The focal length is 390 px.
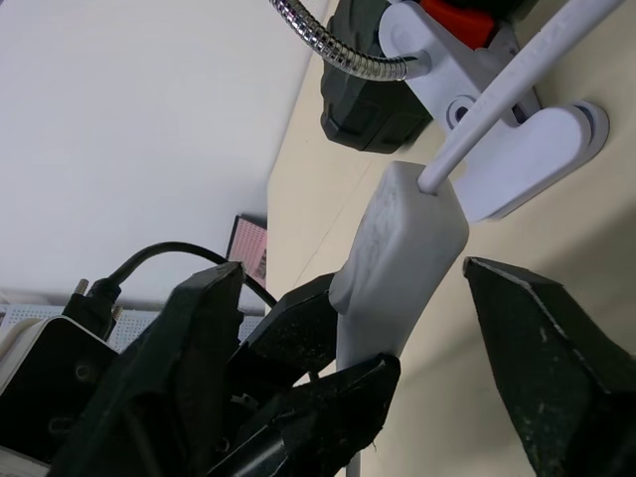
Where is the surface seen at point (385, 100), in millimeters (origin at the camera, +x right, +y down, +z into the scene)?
(47, -91, 257)

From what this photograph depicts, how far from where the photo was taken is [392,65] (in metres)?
0.174

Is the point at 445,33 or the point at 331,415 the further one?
the point at 445,33

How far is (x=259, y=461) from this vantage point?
0.097m

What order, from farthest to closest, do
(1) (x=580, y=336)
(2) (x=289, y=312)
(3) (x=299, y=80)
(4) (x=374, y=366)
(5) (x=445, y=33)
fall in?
1. (3) (x=299, y=80)
2. (5) (x=445, y=33)
3. (2) (x=289, y=312)
4. (4) (x=374, y=366)
5. (1) (x=580, y=336)

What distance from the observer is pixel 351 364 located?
0.100 meters

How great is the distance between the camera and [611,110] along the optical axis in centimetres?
15.3

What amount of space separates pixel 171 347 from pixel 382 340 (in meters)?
0.052

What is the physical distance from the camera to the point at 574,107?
0.151 meters

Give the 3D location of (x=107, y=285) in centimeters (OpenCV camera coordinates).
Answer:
(-8.9, 2.0, 16.8)

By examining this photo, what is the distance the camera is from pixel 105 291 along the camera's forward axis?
0.544 ft

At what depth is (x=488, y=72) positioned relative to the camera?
180mm

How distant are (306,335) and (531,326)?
0.239ft

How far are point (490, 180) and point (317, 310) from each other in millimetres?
118

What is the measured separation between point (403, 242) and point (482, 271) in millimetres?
25

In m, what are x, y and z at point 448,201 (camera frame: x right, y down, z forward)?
(0.030, -0.008, 0.087)

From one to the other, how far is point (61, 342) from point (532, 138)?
7.63 inches

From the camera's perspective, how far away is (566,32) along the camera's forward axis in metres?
0.061

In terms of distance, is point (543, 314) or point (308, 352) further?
point (308, 352)

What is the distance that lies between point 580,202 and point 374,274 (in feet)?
0.412

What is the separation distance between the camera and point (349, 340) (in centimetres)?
9.8

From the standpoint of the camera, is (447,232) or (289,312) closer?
(447,232)

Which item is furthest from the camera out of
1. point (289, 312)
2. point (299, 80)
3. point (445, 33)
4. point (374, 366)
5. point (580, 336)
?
point (299, 80)
